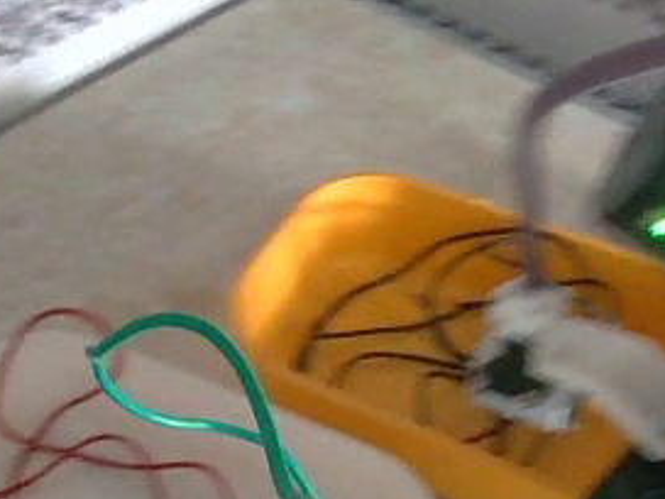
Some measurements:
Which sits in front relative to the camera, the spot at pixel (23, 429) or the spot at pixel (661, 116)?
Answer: the spot at pixel (661, 116)
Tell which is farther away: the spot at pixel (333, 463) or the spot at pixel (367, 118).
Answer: the spot at pixel (367, 118)
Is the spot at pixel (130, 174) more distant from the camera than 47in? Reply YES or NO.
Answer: NO
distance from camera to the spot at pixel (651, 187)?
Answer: 11.0in
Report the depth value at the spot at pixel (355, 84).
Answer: 29.3in
